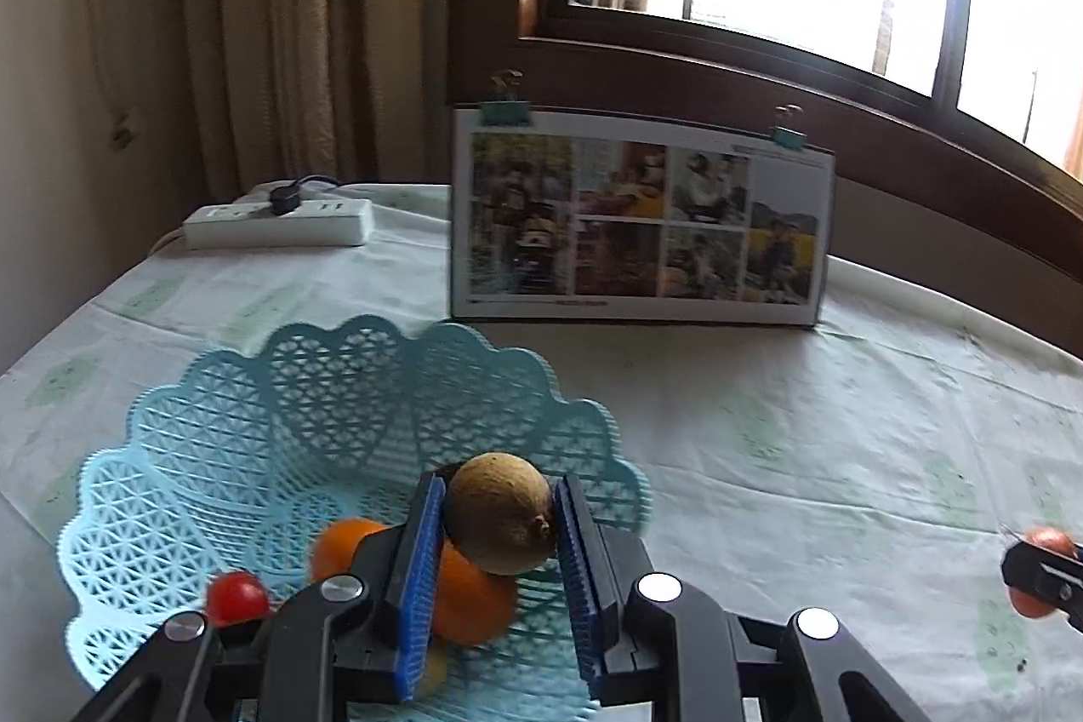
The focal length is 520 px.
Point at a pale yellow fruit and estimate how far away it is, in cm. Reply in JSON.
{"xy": [498, 502], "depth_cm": 10.9}
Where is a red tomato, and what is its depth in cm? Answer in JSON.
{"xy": [238, 595], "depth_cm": 16.0}
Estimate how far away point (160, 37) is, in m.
0.554
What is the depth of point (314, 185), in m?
0.487
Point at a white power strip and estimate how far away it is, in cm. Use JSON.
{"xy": [323, 222], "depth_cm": 43.0}
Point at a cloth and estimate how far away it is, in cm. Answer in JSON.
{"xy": [848, 464], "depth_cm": 25.1}
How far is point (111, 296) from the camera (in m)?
0.367
